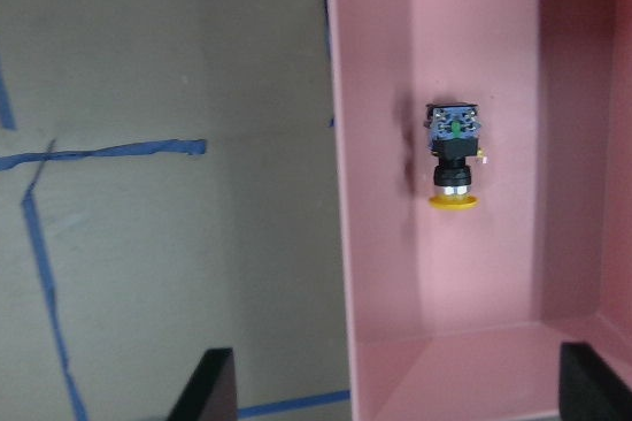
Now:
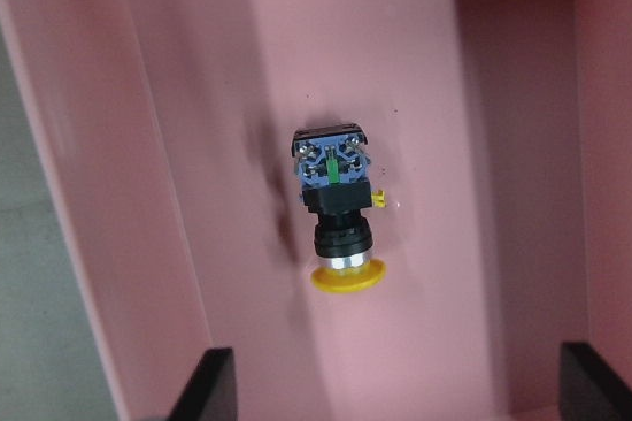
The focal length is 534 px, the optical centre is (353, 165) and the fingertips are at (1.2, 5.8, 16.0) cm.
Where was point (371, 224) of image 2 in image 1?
[471, 169]
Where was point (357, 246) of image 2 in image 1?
[464, 181]
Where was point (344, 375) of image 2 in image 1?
[432, 278]
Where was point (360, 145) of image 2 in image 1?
[473, 115]
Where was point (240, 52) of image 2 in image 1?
[399, 49]
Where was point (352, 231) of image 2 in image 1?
[462, 170]
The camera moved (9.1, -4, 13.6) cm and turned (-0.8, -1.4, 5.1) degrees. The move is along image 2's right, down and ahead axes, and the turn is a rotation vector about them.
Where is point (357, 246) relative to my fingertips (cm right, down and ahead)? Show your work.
In image 1: (464, 181)
Lens distortion: small
With the camera's turn undone = (464, 181) rotated by (0.8, 1.4, -5.1) degrees = (478, 163)
Shift in x = 478 − 357 = 121 px
Pixels from centre = 478 − 353 = 125 px
Depth = (focal length × move right − pixels from centre × move ahead) / shift = (534 × 9.1 − 125 × 13.6) / 121 = (4859.4 − 1700) / 121 = 3159.4 / 121 = 26.1 cm
Right of the camera = (x − centre x) × depth / focal length = (357 − 353) × 26.1 / 534 = 0.2 cm
Down from the camera = (y − centre y) × depth / focal length = (246 − 165) × 26.1 / 534 = 4.0 cm
From the fingertips = (right, down, depth) − fingertips = (0.2, 4.0, 26.1) − (1.2, 5.8, 16.0) = (-1.0, -1.8, 10.1) cm
Would closing now pinch that exact spot? no
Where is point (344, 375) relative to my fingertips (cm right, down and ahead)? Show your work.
In image 1: (432, 278)
Lens distortion: small
With the camera's turn undone = (432, 278) rotated by (0.8, 1.4, -5.1) degrees = (455, 263)
Shift in y = 263 − 375 = -112 px
Pixels from centre = 263 − 165 = 98 px
Depth = (focal length × move down − pixels from centre × move ahead) / shift = (534 × (-4) − 98 × 13.6) / (-112) = (-2136 − 1332.8) / (-112) = -3468.8 / (-112) = 31.0 cm
Right of the camera = (x − centre x) × depth / focal length = (344 − 353) × 31.0 / 534 = -0.5 cm
Down from the camera = (y − centre y) × depth / focal length = (375 − 165) × 31.0 / 534 = 12.2 cm
From the fingertips = (right, down, depth) − fingertips = (-0.5, 12.2, 31.0) − (1.2, 5.8, 16.0) = (-1.7, 6.4, 15.0) cm
Would closing now pinch that exact spot? no
